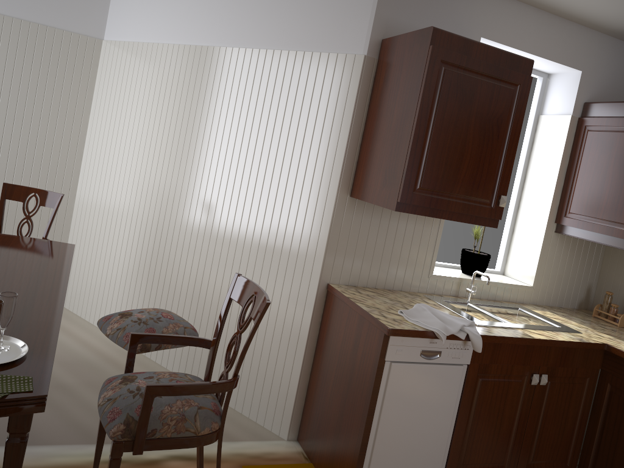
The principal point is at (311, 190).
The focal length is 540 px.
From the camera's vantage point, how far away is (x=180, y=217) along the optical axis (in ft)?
10.7

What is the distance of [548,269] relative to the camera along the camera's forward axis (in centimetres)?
320

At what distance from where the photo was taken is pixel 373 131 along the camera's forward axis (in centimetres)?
254

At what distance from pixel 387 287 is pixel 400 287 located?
0.25ft

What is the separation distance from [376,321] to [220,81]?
1.70 meters

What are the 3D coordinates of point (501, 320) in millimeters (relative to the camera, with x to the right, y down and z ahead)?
(917, 627, 2611)

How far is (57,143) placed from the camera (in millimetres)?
3838

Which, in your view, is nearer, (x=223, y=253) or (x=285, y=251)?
(x=285, y=251)

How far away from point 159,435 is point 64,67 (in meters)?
3.01

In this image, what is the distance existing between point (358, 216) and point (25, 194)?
186 centimetres

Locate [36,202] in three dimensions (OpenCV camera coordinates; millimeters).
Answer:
(-1532, 62, 3000)

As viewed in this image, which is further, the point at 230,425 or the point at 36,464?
the point at 230,425

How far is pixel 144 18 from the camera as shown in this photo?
11.9ft

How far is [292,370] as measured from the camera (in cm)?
271

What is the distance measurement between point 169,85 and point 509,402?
2.60 meters

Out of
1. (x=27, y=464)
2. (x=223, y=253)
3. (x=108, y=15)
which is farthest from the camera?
(x=108, y=15)

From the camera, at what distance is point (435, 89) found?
2.24 m

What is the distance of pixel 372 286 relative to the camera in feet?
9.09

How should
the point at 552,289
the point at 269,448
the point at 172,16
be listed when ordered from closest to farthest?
the point at 269,448, the point at 552,289, the point at 172,16

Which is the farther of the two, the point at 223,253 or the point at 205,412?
the point at 223,253

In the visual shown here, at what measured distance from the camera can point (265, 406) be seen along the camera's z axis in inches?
110

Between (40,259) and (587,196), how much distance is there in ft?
9.15

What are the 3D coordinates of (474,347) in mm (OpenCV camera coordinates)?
(668, 645, 2217)
